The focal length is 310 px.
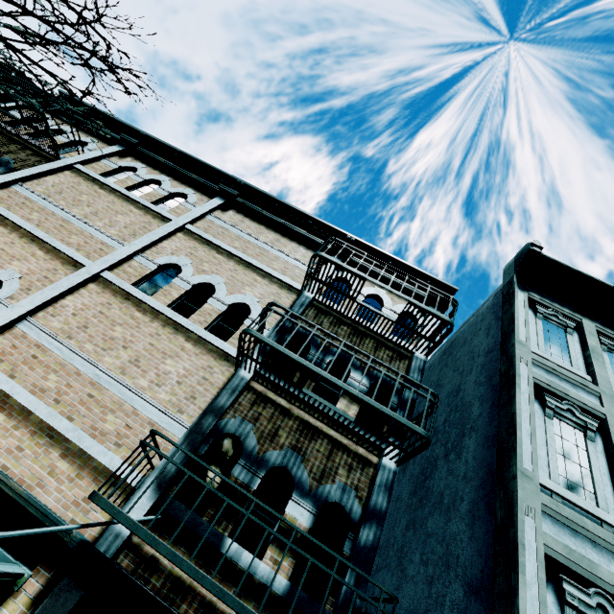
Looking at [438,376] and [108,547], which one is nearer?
[108,547]

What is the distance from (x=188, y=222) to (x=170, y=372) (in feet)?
14.8

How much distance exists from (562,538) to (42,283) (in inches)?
383

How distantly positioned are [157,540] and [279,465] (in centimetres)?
223

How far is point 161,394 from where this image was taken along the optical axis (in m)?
5.26

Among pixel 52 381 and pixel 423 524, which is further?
pixel 423 524

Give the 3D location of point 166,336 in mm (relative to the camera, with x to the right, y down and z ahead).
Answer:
(-2758, 574, 6023)

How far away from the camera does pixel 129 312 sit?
619 cm

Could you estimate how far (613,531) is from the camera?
4598mm

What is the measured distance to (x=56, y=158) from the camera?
29.5ft

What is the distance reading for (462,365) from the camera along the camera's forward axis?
8914 mm

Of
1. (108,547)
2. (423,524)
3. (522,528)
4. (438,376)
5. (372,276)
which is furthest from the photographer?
(438,376)

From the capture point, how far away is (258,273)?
780 cm

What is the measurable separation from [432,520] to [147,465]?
5.58 metres

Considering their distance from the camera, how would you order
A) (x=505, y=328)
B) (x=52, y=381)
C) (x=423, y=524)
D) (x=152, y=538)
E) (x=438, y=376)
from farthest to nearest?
(x=438, y=376) > (x=505, y=328) > (x=423, y=524) > (x=52, y=381) > (x=152, y=538)

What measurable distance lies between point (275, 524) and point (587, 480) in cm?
513

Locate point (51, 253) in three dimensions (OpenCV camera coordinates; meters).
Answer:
(-5.58, -1.16, 6.70)

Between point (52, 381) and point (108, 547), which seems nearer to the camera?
point (108, 547)

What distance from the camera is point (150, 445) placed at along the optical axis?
349 centimetres

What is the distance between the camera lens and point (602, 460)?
540 centimetres

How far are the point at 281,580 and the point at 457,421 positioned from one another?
210 inches

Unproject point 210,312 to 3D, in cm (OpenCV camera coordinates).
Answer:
(-209, 11, 666)

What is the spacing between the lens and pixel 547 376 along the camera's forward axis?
628 cm
